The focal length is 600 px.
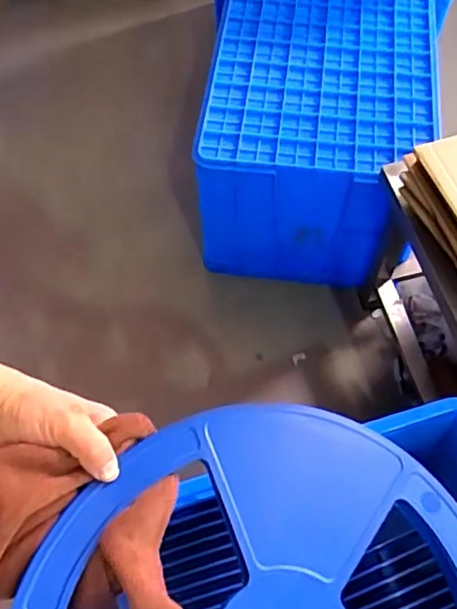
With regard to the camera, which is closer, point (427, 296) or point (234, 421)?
point (234, 421)

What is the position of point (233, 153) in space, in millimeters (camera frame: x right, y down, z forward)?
(9, -283, 1105)

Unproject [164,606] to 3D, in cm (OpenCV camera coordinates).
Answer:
(-3.8, 17.9, 36.0)

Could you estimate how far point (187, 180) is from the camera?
1.634 m

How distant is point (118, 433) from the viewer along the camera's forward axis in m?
0.416

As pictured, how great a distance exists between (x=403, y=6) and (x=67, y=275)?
103.2 centimetres

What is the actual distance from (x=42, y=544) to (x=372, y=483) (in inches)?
8.82

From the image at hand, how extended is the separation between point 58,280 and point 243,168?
68.4 cm

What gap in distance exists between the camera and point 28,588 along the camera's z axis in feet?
1.184

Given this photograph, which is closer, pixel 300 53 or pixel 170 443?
pixel 170 443

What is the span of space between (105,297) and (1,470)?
3.888 ft

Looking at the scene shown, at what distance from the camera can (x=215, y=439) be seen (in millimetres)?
428

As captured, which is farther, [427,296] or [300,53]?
[427,296]

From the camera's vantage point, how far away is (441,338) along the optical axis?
1210 mm

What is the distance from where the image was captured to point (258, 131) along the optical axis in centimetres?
112.6

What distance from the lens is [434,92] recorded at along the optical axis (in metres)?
1.167

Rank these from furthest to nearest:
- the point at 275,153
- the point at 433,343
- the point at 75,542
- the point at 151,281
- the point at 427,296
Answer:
1. the point at 151,281
2. the point at 427,296
3. the point at 433,343
4. the point at 275,153
5. the point at 75,542

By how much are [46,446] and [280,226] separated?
951mm

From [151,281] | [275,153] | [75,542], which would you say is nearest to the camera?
[75,542]

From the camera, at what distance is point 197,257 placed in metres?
1.583

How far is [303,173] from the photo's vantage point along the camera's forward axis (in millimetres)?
1109

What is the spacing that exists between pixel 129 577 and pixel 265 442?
0.127 m

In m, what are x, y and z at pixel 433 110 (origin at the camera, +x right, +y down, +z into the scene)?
(0.398, -0.377, 1.134)
